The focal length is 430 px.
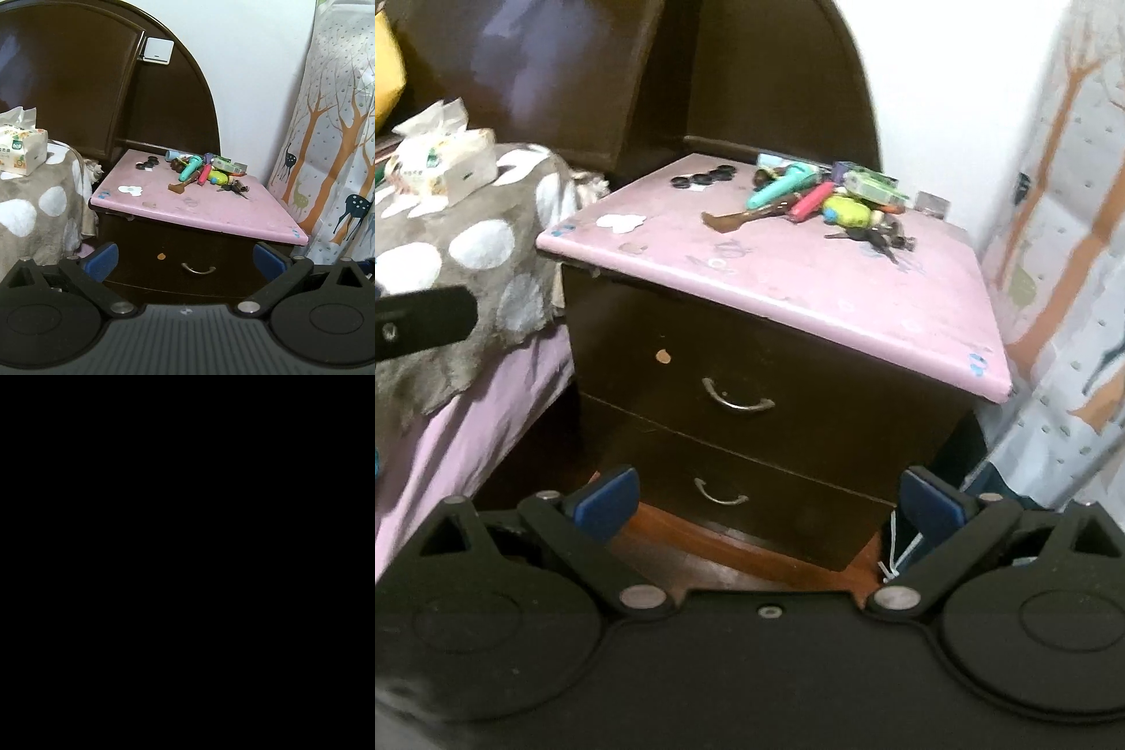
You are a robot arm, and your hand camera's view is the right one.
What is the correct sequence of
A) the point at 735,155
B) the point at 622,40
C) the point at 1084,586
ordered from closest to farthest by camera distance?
the point at 1084,586 → the point at 622,40 → the point at 735,155

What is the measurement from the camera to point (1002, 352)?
0.351 metres

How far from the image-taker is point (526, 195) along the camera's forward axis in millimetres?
435

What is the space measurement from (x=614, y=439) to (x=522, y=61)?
615mm

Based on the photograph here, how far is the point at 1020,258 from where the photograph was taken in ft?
1.170

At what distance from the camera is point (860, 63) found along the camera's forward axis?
475 millimetres

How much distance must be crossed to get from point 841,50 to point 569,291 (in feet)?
1.608

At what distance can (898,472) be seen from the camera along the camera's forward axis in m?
0.437

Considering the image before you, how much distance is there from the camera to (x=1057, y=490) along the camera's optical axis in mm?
317

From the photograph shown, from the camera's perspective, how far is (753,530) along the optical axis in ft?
2.043

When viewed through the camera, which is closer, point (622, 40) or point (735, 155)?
point (622, 40)

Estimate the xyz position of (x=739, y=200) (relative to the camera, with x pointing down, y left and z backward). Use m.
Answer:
(-0.220, 0.015, -0.509)

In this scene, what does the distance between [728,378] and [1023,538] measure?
1.200ft

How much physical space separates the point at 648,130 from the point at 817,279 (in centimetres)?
36.1

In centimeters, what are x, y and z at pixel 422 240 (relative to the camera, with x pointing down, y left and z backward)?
(-13.8, 34.0, -32.9)

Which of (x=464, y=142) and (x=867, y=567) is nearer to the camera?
(x=464, y=142)

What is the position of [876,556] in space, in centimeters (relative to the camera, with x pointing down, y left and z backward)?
(31.9, -21.8, -67.7)

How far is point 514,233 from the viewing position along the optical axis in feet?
1.394

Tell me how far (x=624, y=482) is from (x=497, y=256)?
0.422m

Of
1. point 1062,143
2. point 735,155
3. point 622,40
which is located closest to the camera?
point 1062,143

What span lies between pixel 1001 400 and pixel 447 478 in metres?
0.557

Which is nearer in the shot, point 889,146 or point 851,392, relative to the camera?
point 851,392

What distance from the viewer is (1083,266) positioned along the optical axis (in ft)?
0.854
